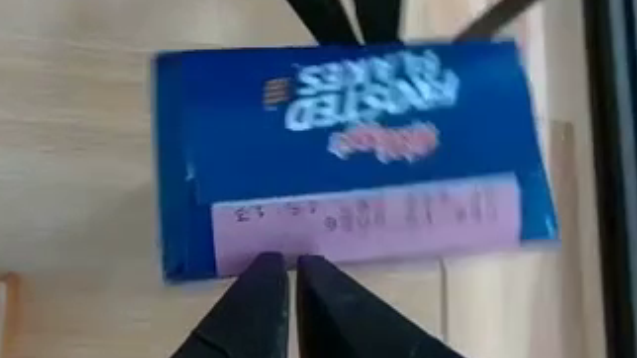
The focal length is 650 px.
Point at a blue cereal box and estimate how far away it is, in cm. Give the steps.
Pixel: (349, 153)
Edges: (157, 168), (535, 132)
Size in pixels = sqrt((535 - 157)**2 + (168 - 132)**2) = 380 px
Actual size ~ 6.9 cm
Distance from the camera = focal length * actual size / size in pixels = 650 * 6.9 / 380 = 11.8 cm
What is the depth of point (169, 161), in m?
0.114
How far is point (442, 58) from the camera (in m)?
0.119
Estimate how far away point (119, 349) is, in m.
0.220
